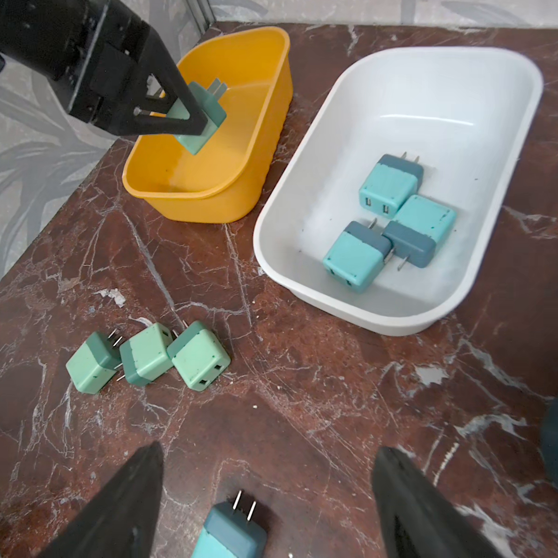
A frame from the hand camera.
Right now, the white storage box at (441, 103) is 35.0cm from the gripper tips.
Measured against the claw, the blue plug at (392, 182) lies right.
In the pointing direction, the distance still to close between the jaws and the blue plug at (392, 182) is 22.8cm.
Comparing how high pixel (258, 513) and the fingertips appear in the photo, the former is lower.
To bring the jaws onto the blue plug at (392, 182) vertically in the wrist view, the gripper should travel 3.6cm up.
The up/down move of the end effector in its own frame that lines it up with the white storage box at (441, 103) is 9.6cm up.
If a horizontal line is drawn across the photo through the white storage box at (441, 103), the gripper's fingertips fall below it.
